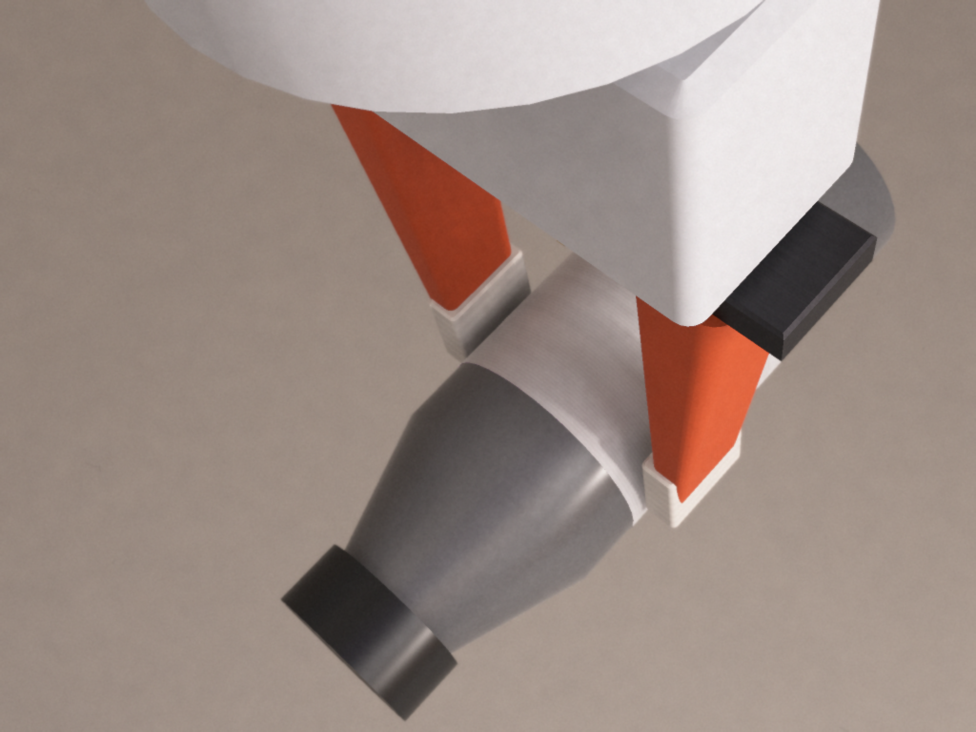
Operator: More than 5 cm between the camera and the surface at (602, 59)? (Y/N)
Robot: Y.
Operator: Of the two, the surface at (352, 50) and the surface at (343, 689), which is closest to the camera?
Robot: The surface at (352, 50).
Operator: What is the true 3D distance from the surface at (343, 689) to the surface at (352, 50) (centimeters)?
Robot: 54.4 cm.
Operator: Estimate the true distance between the surface at (602, 59) and the surface at (565, 504). In centimeters, please.
Robot: 12.1 cm.
Operator: How far does the surface at (787, 684) lie from the point of view of this shot (centimeters)?
Robot: 61.4 cm.
Operator: closer to camera: the surface at (595, 94) or the surface at (565, 504)?
Robot: The surface at (595, 94).
Operator: Depth reading at the surface at (432, 351) (centimeters)?
Robot: 79.9 cm.
